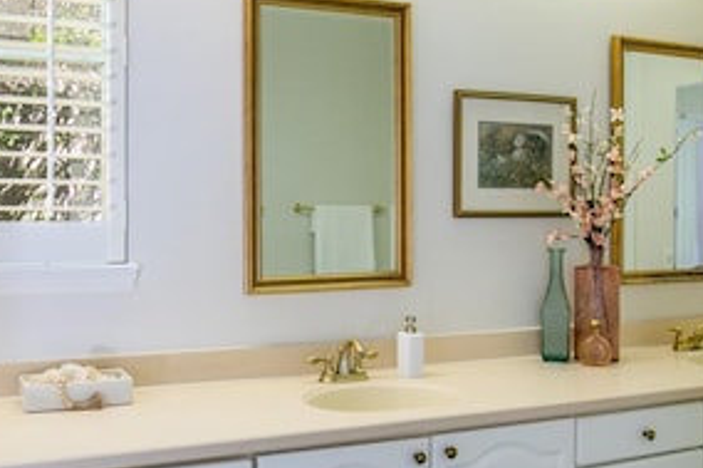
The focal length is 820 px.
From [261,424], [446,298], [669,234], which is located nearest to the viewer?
[261,424]

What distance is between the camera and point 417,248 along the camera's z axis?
277 centimetres

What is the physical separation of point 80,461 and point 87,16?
1.23m

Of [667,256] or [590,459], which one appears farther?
[667,256]

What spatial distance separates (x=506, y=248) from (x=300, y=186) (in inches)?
33.1

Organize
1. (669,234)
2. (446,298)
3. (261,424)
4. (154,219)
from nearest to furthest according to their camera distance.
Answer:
(261,424)
(154,219)
(446,298)
(669,234)

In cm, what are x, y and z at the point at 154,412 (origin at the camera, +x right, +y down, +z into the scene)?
(-50, 45, 204)

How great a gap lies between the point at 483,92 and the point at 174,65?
3.62ft

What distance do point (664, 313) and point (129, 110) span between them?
224 cm

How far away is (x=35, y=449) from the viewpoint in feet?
5.58

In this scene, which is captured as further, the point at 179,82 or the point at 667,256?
the point at 667,256

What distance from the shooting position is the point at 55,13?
2.19 metres

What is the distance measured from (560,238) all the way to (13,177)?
181 cm

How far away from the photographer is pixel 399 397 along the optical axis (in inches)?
96.7

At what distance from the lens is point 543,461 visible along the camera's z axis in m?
2.27

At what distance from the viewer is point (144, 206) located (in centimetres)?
232

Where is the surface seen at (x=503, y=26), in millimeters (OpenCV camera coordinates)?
(531, -732, 2953)

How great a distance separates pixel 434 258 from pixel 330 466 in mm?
1018

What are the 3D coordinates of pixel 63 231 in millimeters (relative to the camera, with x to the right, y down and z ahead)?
(-793, -6, 2202)

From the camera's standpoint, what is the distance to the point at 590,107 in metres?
3.15

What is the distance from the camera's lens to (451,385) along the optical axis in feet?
8.17

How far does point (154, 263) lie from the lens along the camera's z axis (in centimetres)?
234

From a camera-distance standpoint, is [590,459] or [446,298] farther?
[446,298]
